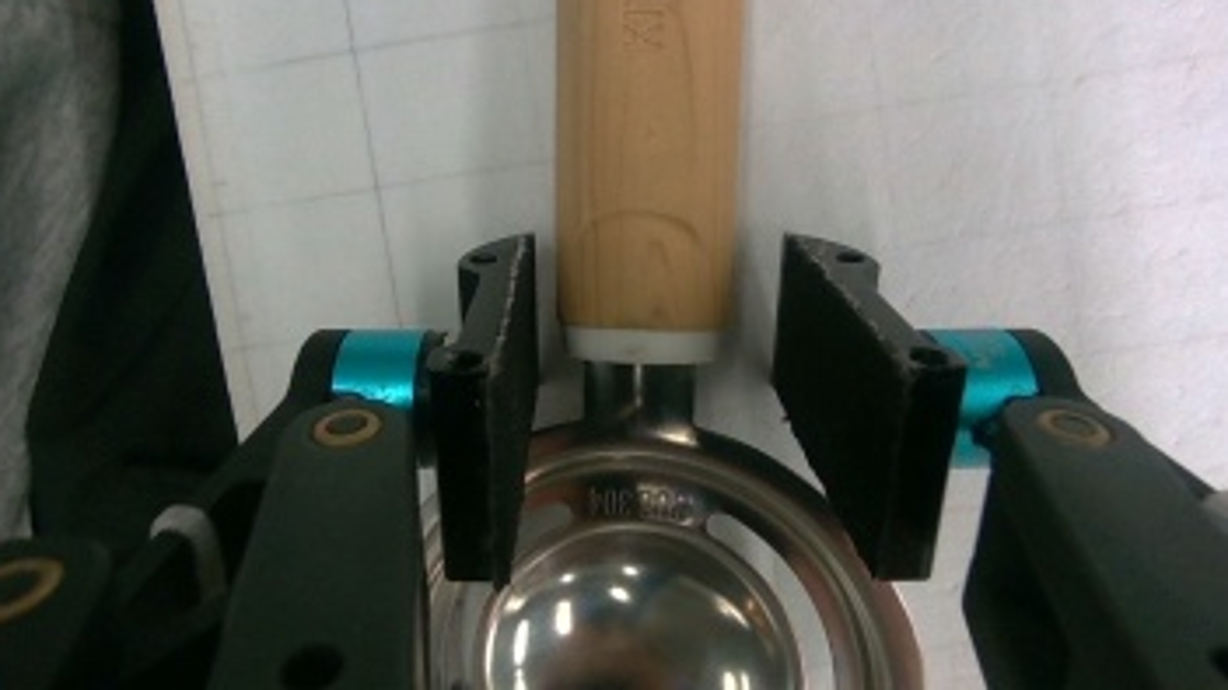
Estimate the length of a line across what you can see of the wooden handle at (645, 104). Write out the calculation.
Actual size ≈ 2.0 cm
Opposite edges: (562, 103), (737, 107)
Size in pixels = √((737 − 562)² + (107 − 103)²) = 175 px
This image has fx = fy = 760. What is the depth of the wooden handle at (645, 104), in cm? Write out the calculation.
Distance = focal length × actual size ÷ size in pixels = 760 × 2.0 ÷ 175 = 8.7 cm
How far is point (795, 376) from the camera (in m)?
0.09
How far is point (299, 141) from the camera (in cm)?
11.2
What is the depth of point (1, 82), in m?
0.16
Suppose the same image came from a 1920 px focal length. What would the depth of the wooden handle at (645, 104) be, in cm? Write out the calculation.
Distance = focal length × actual size ÷ size in pixels = 1920 × 2.0 ÷ 175 = 21.9 cm
